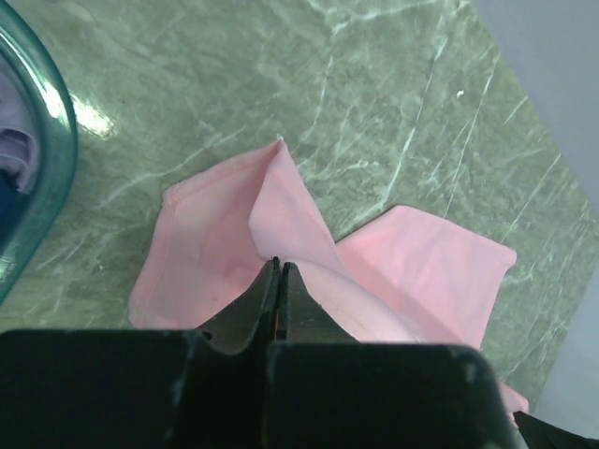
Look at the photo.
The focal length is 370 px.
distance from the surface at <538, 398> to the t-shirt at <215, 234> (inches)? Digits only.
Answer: 31.1
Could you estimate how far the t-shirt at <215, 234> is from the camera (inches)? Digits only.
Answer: 12.0
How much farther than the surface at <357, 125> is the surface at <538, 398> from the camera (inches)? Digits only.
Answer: 14.6
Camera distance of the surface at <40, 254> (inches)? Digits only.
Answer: 9.8
